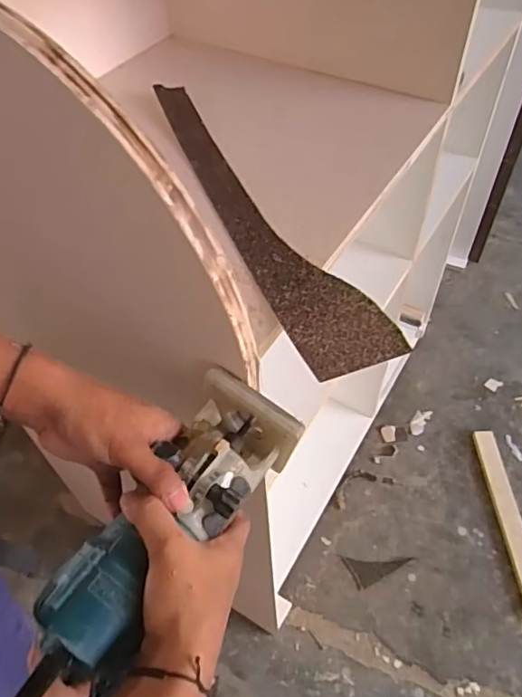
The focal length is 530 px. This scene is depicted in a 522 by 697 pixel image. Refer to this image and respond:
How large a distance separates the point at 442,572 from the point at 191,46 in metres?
1.23

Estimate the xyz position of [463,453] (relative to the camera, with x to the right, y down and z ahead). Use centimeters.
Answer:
(55.6, 28.7, 143.6)

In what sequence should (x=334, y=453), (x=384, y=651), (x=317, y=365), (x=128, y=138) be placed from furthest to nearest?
1. (x=334, y=453)
2. (x=384, y=651)
3. (x=317, y=365)
4. (x=128, y=138)

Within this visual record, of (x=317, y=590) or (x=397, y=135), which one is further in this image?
(x=317, y=590)

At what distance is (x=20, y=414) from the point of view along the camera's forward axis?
369 mm

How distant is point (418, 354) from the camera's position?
163.7 centimetres

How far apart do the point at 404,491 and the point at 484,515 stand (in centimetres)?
20.3

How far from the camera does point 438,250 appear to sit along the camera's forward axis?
1399 mm

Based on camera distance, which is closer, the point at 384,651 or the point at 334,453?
the point at 384,651

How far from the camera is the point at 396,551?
1.26m

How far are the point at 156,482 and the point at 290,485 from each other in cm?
95.3

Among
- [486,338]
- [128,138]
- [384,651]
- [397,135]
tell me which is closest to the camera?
[128,138]

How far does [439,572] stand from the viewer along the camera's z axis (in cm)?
123.6

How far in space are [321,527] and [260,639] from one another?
0.941ft

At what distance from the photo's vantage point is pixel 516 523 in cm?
130.6

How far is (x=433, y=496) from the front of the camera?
53.29 inches

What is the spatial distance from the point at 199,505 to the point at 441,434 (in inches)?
48.89

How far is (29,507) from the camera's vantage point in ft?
4.49

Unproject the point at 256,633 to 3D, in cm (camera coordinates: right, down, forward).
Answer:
(-1.0, 62.6, 115.6)

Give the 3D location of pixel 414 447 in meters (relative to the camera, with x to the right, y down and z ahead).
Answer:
(0.424, 0.273, 1.447)

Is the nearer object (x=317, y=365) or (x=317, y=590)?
(x=317, y=365)

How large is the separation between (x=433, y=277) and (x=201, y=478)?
4.205 feet

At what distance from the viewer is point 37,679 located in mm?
345
